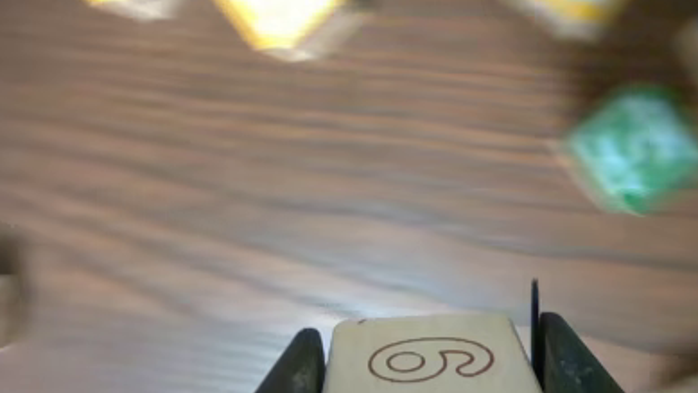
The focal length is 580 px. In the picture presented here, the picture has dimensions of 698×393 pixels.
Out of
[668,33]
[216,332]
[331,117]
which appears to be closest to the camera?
[668,33]

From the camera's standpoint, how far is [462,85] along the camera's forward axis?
0.207 m

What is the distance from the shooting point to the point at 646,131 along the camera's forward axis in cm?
16.2

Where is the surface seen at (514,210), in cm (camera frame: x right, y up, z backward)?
(5.9, -0.5, -20.5)

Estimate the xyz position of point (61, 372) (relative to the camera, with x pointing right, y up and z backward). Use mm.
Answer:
(-121, -74, -265)

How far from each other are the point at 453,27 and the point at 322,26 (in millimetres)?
47

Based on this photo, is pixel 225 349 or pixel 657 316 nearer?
pixel 657 316

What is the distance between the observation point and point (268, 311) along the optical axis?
235mm

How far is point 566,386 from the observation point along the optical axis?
0.070 metres

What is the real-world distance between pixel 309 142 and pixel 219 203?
1.75 inches

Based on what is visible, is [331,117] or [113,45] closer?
[331,117]

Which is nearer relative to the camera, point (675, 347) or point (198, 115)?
point (675, 347)

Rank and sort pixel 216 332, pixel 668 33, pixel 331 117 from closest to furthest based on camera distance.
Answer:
1. pixel 668 33
2. pixel 331 117
3. pixel 216 332

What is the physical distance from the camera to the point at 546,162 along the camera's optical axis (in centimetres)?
20.0

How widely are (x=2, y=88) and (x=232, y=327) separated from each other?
0.144 meters

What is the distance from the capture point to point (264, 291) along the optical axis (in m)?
0.235

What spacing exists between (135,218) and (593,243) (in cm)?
18.0

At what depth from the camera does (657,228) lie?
19.1cm

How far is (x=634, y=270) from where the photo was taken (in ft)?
0.636

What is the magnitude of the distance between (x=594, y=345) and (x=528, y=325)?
0.024 m

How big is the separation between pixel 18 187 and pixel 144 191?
2.39 inches

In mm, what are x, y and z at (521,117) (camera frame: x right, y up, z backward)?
(62, 28, -201)

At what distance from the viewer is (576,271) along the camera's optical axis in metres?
0.200
